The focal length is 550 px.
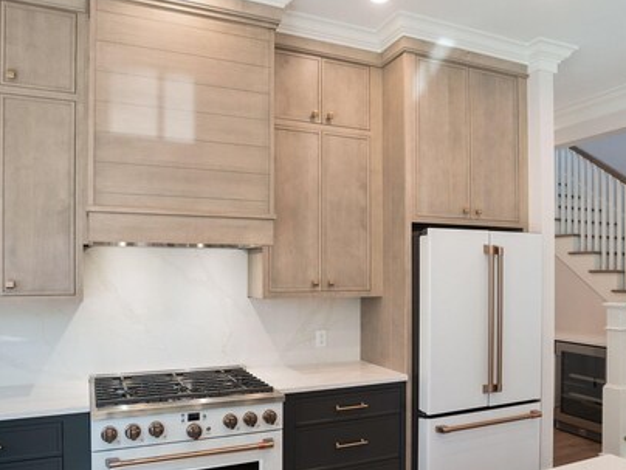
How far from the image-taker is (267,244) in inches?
111

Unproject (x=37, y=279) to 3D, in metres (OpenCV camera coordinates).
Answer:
(-1.23, 0.20, 2.47)

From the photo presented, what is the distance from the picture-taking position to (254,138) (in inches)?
109

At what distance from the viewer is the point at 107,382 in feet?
8.71

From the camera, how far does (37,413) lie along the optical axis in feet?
7.15

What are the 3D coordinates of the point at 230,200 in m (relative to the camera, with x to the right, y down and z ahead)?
(-0.40, -0.16, 2.71)

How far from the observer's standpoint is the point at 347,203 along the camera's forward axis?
10.3 ft

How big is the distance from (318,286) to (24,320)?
4.89 feet

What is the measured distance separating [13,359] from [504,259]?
2571mm

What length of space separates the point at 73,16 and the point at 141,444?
195 cm

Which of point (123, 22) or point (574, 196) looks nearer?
point (123, 22)

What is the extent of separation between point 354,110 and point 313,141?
0.33 metres

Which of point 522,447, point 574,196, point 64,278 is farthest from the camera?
point 574,196

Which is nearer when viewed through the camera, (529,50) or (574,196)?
(529,50)

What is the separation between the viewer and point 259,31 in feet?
9.22

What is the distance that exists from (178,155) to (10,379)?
1.36m

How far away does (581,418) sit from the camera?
501cm

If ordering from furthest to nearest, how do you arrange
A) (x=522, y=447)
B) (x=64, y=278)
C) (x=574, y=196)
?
1. (x=574, y=196)
2. (x=522, y=447)
3. (x=64, y=278)

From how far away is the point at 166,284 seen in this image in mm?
2979

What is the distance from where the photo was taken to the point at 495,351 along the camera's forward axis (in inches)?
116

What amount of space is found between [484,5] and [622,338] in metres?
2.80

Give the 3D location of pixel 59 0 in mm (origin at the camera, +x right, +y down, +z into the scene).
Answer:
(-1146, -1055, 2579)
